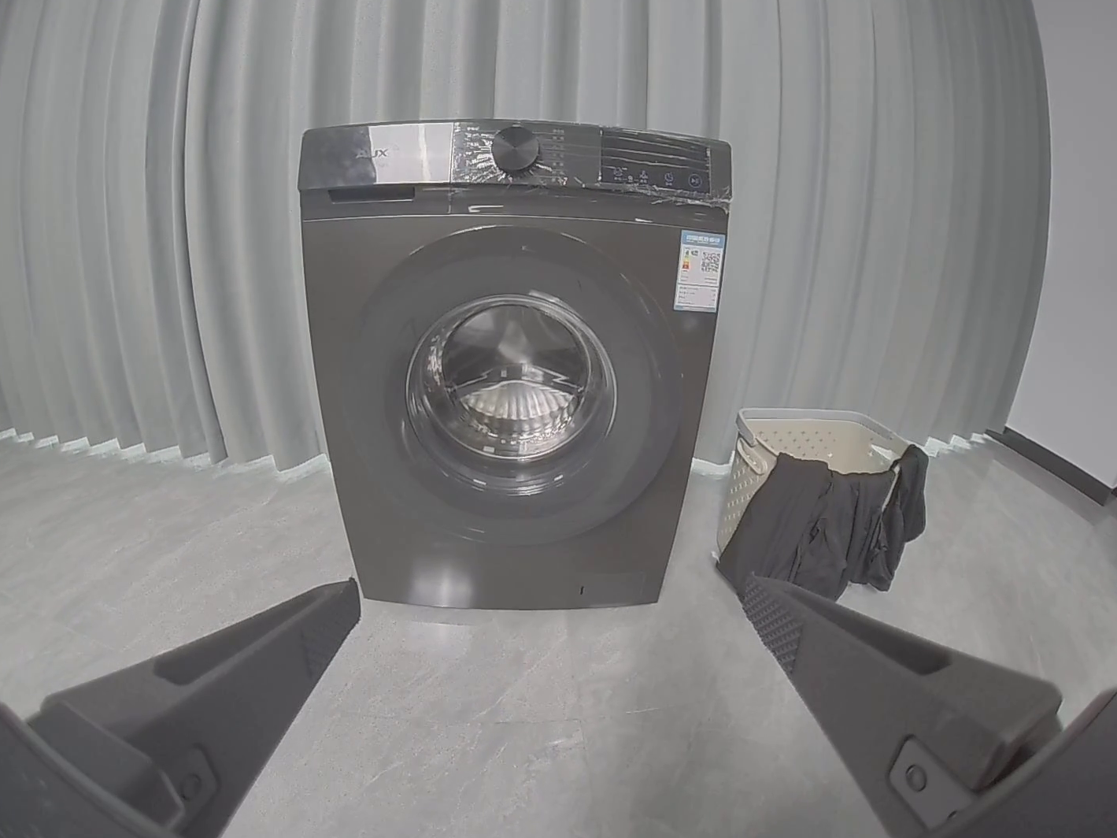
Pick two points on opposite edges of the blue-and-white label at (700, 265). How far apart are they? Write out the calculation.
Actual size ~ 11.0 cm
Edges: (695, 311), (704, 232)
Apparent size = sqrt((704 - 695)**2 + (311 - 232)**2) = 80 px
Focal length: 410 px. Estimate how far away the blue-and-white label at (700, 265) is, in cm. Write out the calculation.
Depth = focal length * actual size / apparent size = 410 * 11.0 / 80 = 56.4 cm
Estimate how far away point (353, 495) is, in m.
0.639
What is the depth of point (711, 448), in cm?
128.9
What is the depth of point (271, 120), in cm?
87.0
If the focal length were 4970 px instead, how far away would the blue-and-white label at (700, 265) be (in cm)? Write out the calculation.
Depth = focal length * actual size / apparent size = 4970 * 11.0 / 80 = 683.4 cm
